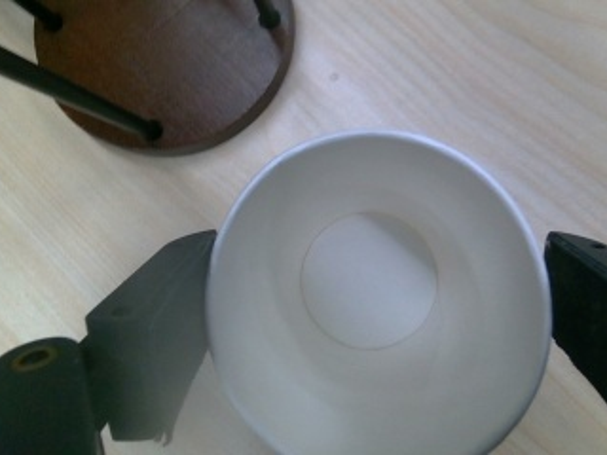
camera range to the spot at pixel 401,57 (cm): 16.4
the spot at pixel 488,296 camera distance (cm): 9.8
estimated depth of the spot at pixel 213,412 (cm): 16.8
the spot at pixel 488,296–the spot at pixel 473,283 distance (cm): 1.0
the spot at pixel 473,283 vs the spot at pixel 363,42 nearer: spot at pixel 473,283
